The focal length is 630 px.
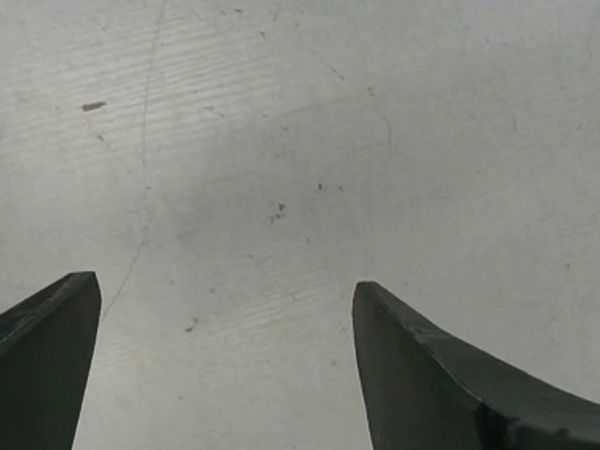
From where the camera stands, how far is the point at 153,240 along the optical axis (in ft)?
1.104

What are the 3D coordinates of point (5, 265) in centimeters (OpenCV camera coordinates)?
(-16.1, 2.2, 33.0)

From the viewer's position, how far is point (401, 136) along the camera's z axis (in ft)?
1.120

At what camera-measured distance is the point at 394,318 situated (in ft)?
0.379

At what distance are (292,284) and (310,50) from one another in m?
0.126

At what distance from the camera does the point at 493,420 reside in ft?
0.243

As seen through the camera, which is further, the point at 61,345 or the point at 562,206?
the point at 562,206

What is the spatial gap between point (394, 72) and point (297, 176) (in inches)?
2.94

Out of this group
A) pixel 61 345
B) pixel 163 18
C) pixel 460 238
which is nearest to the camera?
pixel 61 345

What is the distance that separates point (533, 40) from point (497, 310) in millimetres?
148

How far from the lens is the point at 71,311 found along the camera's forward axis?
12.5cm

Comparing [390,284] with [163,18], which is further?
[390,284]

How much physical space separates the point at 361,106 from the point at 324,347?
135mm

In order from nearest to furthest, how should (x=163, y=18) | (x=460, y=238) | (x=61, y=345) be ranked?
(x=61, y=345)
(x=163, y=18)
(x=460, y=238)

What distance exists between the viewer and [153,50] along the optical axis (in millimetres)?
320

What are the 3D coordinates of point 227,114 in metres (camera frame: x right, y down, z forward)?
(-0.038, -0.059, 0.330)

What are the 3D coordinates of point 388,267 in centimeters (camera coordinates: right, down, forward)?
(4.8, 2.3, 35.3)

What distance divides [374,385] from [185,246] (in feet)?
0.726

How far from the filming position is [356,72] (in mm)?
333

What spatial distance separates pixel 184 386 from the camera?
1.156 feet

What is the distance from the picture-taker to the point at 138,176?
0.330m

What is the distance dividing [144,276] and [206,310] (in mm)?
39
